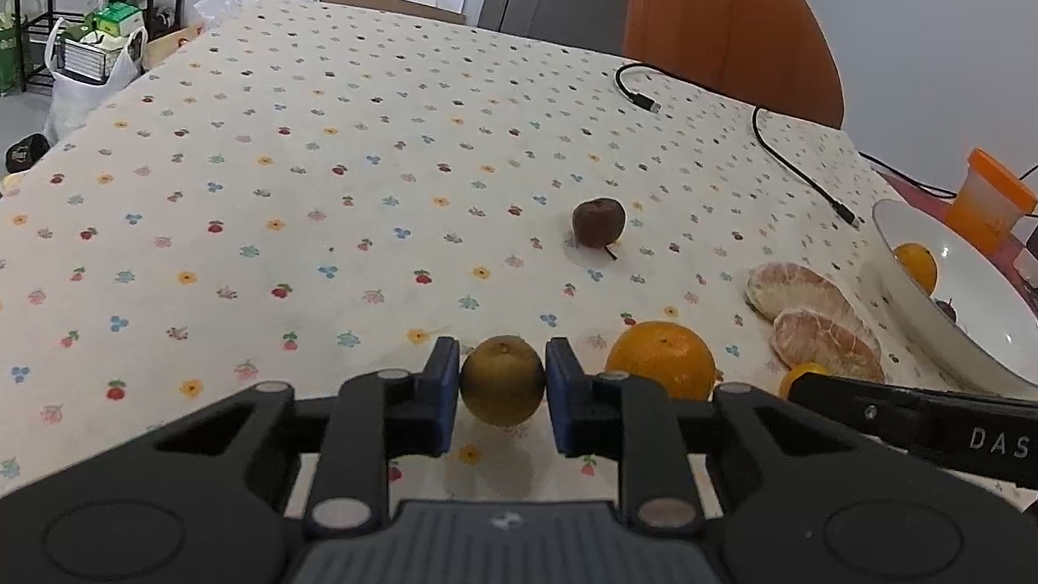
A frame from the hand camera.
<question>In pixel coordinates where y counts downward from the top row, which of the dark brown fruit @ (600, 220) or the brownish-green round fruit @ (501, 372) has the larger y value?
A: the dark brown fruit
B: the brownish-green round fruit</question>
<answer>B</answer>
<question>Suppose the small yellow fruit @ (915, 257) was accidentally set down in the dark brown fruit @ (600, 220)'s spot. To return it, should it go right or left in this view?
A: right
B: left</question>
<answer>A</answer>
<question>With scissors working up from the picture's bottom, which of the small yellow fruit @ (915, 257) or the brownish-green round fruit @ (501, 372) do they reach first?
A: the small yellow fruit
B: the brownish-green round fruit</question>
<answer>B</answer>
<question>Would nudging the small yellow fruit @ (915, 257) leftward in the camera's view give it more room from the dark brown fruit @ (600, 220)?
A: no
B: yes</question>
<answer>A</answer>
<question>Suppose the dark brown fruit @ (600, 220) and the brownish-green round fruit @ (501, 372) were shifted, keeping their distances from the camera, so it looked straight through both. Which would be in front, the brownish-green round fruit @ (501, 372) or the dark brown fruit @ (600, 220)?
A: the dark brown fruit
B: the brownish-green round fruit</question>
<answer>B</answer>
